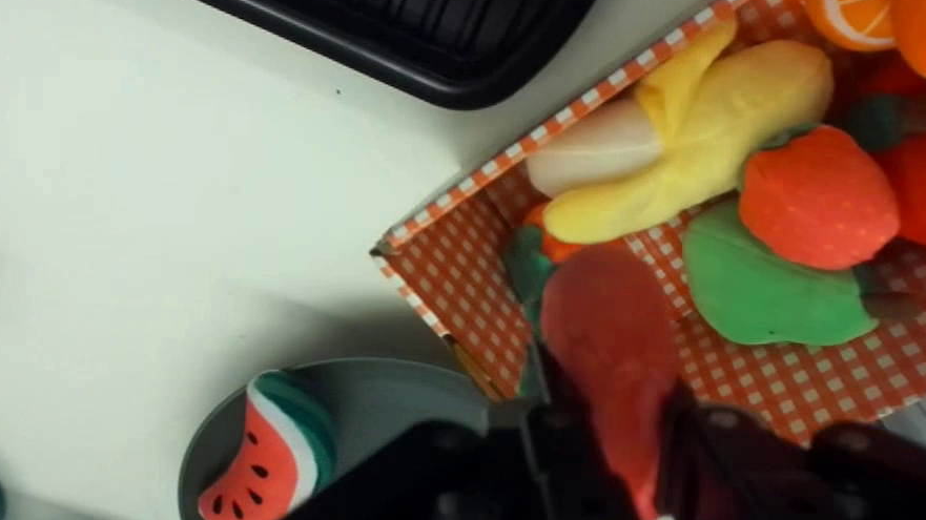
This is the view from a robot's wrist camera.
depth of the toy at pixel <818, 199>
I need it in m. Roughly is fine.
0.28
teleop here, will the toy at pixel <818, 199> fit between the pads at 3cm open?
no
